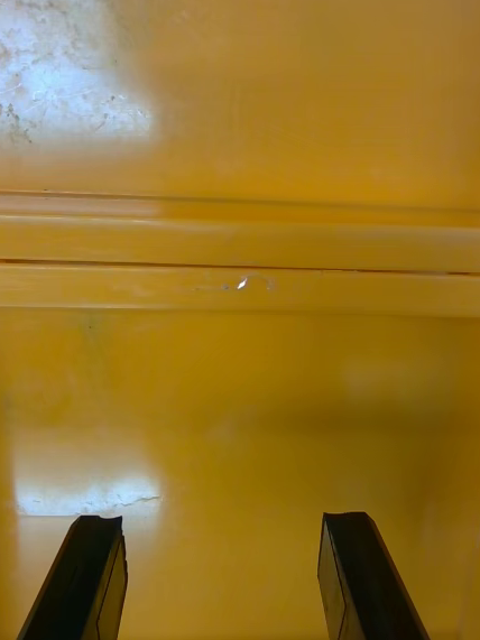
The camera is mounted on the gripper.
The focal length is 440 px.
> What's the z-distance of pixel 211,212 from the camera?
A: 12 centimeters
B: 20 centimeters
B
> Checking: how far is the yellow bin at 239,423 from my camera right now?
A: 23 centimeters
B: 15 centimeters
A
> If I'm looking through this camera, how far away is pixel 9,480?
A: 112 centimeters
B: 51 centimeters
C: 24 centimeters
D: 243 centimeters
C
